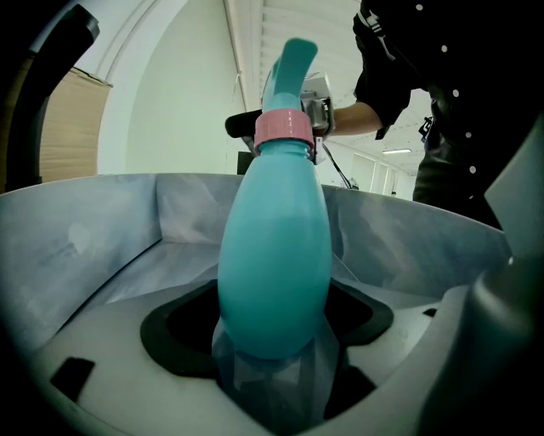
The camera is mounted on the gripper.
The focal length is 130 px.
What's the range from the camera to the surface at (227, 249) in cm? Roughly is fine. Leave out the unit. 7
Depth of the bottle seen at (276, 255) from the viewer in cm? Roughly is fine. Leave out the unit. 6
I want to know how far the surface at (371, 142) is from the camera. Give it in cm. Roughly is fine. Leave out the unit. 302
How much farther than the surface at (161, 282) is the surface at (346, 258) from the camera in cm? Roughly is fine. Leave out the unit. 7
